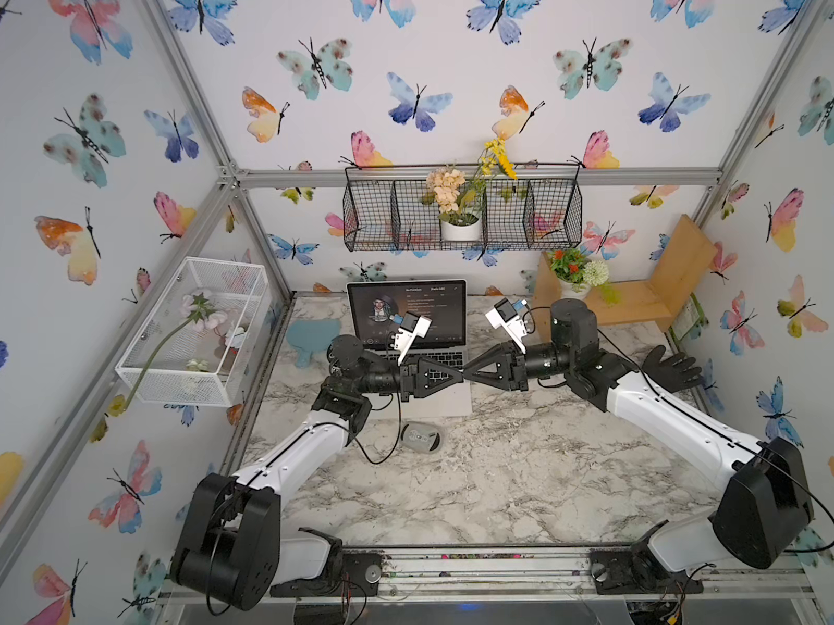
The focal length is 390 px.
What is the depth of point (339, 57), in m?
0.784
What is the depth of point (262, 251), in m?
1.100
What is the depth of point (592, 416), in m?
0.972
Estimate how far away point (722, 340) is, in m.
0.970
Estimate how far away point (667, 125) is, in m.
0.891
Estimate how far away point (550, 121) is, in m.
0.886
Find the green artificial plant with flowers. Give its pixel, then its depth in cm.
(570, 264), 97.4 cm
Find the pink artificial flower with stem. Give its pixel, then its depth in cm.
(198, 309), 73.4 cm
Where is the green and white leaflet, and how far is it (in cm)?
(690, 313), 112.0 cm
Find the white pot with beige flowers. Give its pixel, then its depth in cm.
(460, 213), 91.0 cm
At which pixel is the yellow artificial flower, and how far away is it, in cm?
(495, 148), 82.7 cm
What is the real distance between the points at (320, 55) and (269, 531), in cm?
85.0
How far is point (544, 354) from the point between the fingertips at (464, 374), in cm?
13.9
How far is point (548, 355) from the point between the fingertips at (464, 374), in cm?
14.4
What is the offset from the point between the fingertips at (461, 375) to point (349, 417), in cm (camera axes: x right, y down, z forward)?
-17.3, 5.6, -8.0
